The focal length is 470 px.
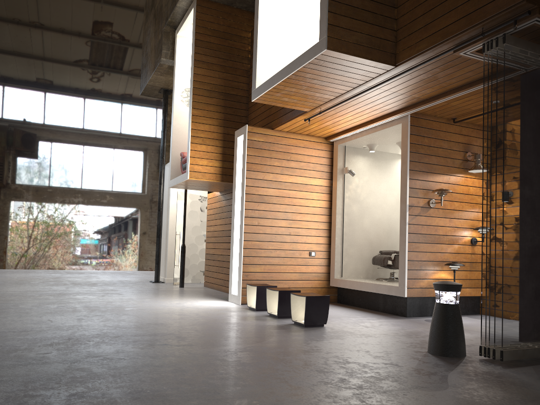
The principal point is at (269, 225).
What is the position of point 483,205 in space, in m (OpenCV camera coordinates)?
(2.01, -0.19, 4.40)

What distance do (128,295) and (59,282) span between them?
3.32 m

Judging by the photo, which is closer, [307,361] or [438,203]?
[307,361]

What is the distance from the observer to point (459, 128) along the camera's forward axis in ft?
24.1

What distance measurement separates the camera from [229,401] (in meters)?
2.87

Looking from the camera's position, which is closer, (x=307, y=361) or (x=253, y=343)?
(x=307, y=361)

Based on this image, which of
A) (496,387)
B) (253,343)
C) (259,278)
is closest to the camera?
(496,387)

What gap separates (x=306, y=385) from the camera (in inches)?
129

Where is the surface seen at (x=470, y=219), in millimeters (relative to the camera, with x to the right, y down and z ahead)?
(3169, -107, 7396)

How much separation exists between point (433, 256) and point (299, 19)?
4069mm

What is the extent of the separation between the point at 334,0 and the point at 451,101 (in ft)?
7.93

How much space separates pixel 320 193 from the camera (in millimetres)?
8618

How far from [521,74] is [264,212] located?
4.64m

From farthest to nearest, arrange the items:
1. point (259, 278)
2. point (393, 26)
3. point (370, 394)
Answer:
point (259, 278) → point (393, 26) → point (370, 394)

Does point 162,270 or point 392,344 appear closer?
point 392,344

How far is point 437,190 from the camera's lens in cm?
678

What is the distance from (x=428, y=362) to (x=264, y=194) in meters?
4.64

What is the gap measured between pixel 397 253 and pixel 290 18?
4.16 metres

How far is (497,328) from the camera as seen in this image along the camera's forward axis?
4224mm

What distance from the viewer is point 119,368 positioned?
139 inches

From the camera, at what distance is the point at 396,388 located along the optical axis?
3258 millimetres

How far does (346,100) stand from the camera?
20.7ft

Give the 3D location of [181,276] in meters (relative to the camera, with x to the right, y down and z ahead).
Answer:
(-2.05, 1.18, 10.86)
